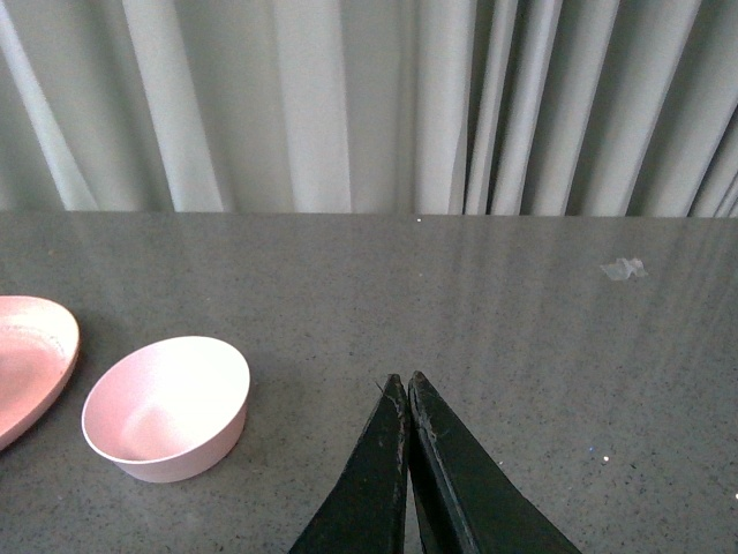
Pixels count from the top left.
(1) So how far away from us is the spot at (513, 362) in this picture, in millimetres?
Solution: 427 millimetres
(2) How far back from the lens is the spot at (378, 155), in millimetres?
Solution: 638 millimetres
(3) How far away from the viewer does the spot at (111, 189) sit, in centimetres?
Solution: 68 centimetres
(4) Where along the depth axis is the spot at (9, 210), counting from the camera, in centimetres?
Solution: 69 centimetres
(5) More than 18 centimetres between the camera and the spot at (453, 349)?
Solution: Yes
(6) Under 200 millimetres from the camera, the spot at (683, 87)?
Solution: No
